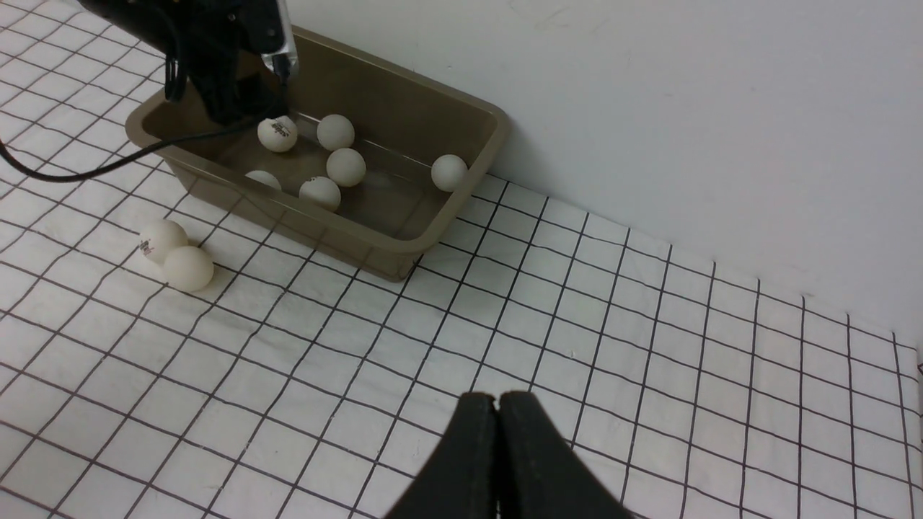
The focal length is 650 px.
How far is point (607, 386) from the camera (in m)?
0.589
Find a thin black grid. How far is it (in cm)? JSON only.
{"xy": [642, 253], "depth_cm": 69.7}
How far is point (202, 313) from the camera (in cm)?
57.6
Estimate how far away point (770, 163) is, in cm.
60.1
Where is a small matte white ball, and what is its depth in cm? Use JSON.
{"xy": [334, 128], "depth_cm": 69.9}
